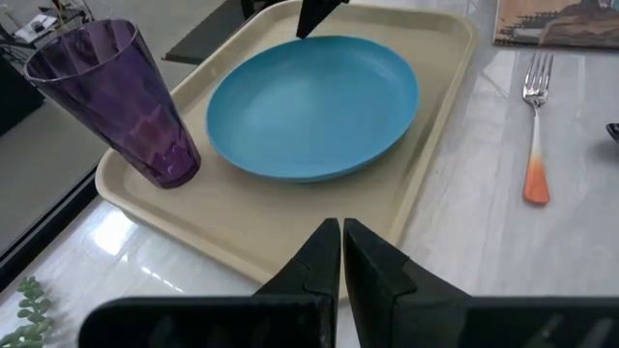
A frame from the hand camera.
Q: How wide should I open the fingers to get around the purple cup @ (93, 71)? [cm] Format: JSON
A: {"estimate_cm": 8.1}
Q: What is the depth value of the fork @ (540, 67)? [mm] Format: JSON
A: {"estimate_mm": 386}
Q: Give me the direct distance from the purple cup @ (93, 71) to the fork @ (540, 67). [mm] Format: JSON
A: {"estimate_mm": 479}
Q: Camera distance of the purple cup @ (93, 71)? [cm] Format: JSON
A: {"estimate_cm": 23.7}
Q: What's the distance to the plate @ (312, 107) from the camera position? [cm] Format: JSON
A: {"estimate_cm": 41.7}
